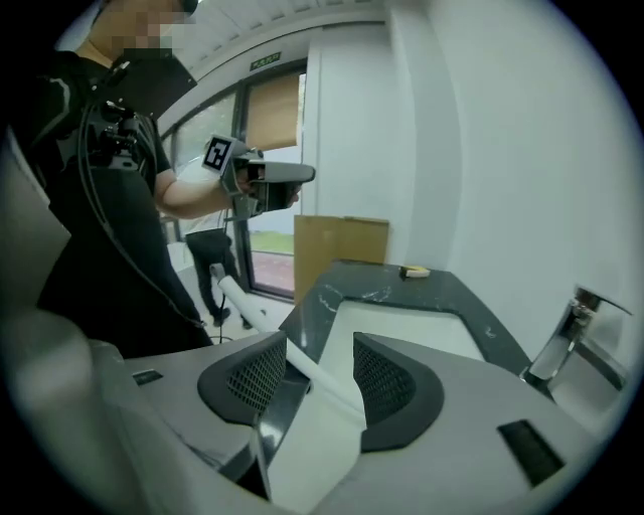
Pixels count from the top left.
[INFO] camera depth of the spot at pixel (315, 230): 114.2 centimetres.
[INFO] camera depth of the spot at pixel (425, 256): 63.8 centimetres.
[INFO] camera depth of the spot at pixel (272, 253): 179.4 centimetres.
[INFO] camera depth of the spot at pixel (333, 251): 115.7 centimetres.
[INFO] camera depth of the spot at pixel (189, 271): 131.4 centimetres.
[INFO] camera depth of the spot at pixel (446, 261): 60.0 centimetres.
